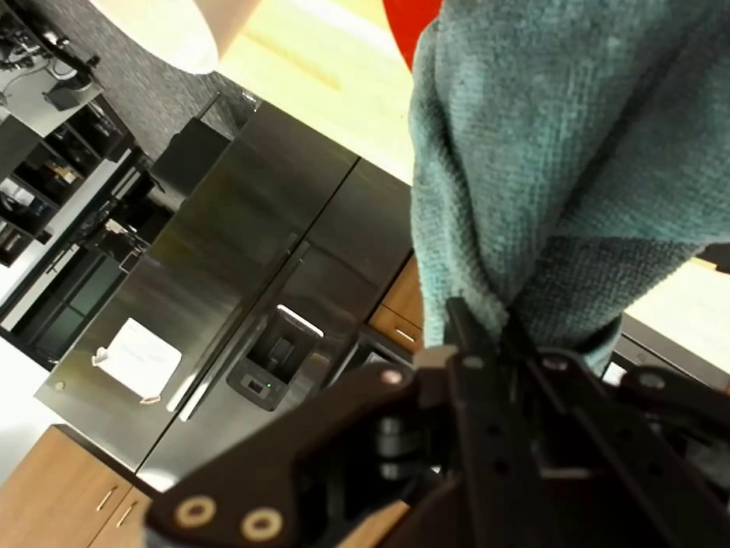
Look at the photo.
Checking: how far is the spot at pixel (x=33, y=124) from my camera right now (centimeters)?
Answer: approx. 441.1 centimeters
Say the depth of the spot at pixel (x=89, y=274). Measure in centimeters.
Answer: approx. 590.3 centimeters
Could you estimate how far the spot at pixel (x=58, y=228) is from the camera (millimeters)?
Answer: approx. 5574 millimeters
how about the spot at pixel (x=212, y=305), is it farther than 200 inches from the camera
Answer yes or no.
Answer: no
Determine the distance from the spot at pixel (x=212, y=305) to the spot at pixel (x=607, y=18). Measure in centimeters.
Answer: approx. 223.5 centimeters
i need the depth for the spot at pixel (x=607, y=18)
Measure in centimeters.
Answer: approx. 12.1 centimeters
